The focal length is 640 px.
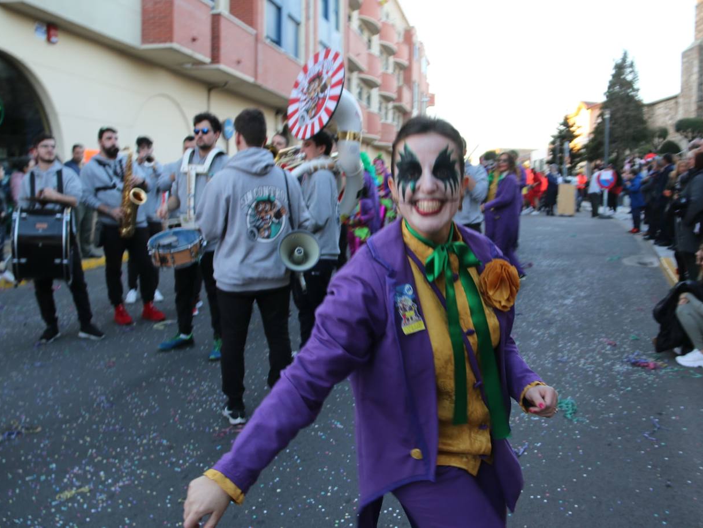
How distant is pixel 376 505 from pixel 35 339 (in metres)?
5.58

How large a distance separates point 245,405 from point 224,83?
15.3 m

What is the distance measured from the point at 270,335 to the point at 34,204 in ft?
10.7

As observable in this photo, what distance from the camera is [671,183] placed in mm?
10603

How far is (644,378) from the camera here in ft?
17.1

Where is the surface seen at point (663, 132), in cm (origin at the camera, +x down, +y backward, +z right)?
(-929, -4456, 2203)

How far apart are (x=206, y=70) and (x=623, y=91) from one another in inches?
2023

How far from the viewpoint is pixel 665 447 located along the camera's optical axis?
390 cm

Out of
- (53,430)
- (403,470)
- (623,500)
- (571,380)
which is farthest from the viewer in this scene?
(571,380)

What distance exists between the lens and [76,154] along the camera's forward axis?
440 inches

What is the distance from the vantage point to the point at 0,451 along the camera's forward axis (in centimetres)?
394

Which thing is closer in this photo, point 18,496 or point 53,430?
point 18,496

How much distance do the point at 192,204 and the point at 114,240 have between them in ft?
6.30

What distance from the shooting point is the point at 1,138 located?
12.1 m

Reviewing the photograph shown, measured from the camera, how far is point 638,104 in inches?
2195

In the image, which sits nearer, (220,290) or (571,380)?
(220,290)

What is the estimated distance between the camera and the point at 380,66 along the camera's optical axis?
39.6 metres

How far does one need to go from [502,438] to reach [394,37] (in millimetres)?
44143

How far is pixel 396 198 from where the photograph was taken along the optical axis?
2005 millimetres

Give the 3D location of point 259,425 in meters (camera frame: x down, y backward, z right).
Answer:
(0.40, -1.59, -0.23)

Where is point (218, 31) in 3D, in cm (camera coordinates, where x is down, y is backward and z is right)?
(-599, -1654, -343)

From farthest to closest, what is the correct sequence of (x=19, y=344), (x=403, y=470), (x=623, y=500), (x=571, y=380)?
1. (x=19, y=344)
2. (x=571, y=380)
3. (x=623, y=500)
4. (x=403, y=470)

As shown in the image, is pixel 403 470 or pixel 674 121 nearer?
pixel 403 470
